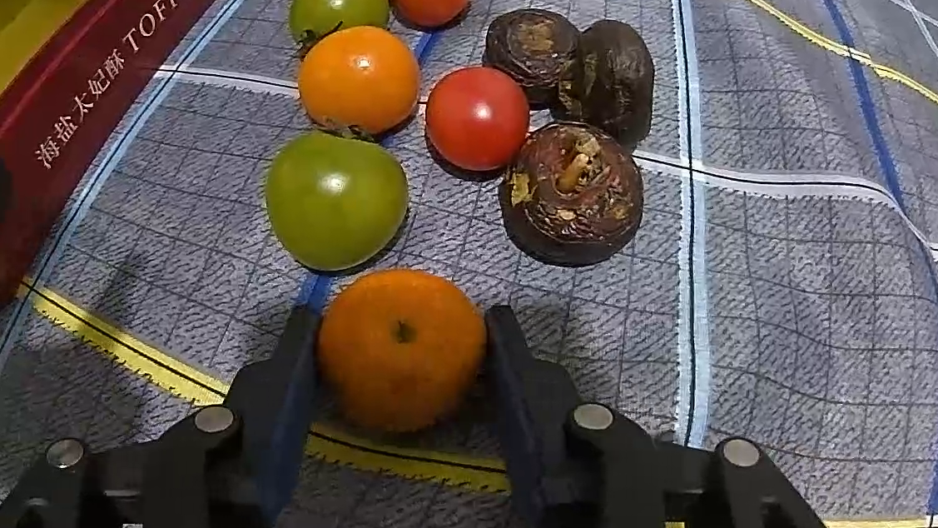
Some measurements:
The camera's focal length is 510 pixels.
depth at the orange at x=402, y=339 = 10 centimeters
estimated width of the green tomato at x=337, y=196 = 4 centimeters
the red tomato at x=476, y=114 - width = 3 centimeters
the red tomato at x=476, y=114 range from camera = 14 centimeters
